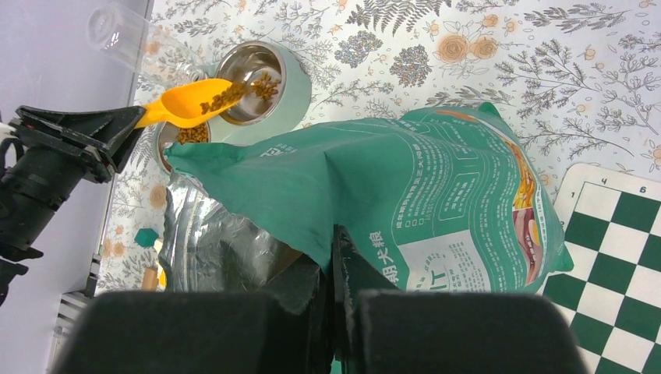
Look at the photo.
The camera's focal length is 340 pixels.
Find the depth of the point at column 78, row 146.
~38.1 centimeters.
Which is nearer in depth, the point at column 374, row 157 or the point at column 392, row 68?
The point at column 374, row 157.
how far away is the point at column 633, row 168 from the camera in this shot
~38.3 centimeters.
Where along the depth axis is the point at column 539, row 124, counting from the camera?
~42.1 centimeters.
